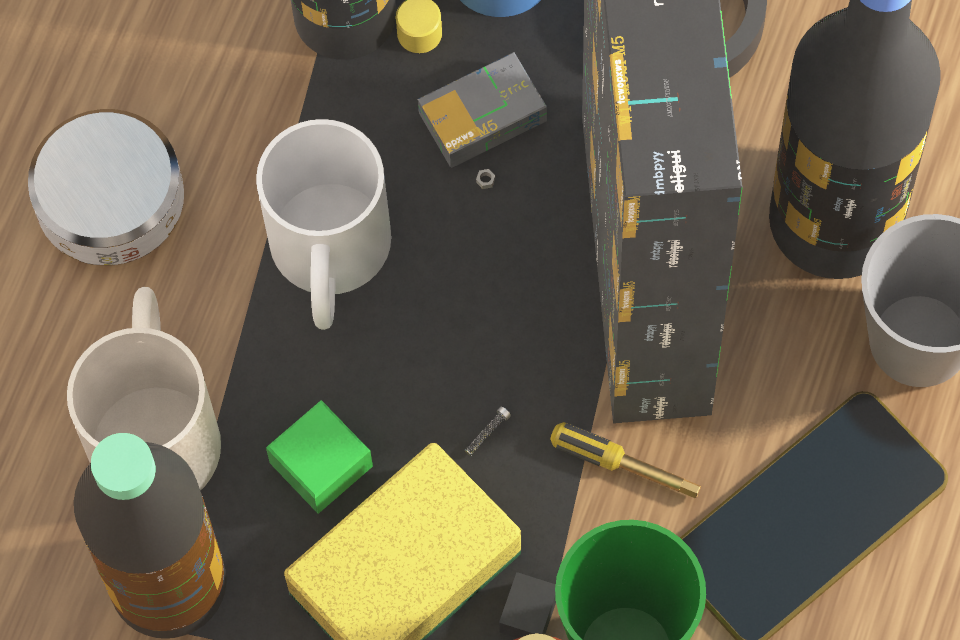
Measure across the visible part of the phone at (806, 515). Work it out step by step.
Physical span ≈ 7.2 cm
Endpoints: (766, 467), (851, 568)
Span in pixels = √((851 − 766)² + (568 − 467)²) = 132 px
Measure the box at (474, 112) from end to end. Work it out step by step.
Physical span ≈ 6.5 cm
Endpoints: (432, 134), (533, 84)
Span in pixels = √((533 − 432)² + (134 − 84)²) = 113 px
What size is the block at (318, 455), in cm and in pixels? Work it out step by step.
Physical span ≈ 4.5 cm
Endpoints: (292, 425), (347, 488)
Span in pixels = √((347 − 292)² + (488 − 425)²) = 84 px
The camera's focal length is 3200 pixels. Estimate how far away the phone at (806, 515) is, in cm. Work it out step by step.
Distance = focal length × physical span ÷ span in pixels = 3200 × 7.2 ÷ 132 = 174.5 cm
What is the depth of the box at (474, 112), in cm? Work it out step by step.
Distance = focal length × physical span ÷ span in pixels = 3200 × 6.5 ÷ 113 = 184.1 cm
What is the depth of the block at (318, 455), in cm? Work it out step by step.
Distance = focal length × physical span ÷ span in pixels = 3200 × 4.5 ÷ 84 = 171.4 cm
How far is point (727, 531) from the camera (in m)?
1.735
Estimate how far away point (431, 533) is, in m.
1.707
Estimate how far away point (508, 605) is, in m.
1.711
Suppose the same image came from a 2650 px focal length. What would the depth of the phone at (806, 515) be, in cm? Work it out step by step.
Distance = focal length × physical span ÷ span in pixels = 2650 × 7.2 ÷ 132 = 144.5 cm
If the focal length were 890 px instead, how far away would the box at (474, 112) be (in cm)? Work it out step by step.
Distance = focal length × physical span ÷ span in pixels = 890 × 6.5 ÷ 113 = 51.2 cm
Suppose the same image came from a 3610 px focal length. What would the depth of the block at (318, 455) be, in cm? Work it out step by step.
Distance = focal length × physical span ÷ span in pixels = 3610 × 4.5 ÷ 84 = 193.4 cm
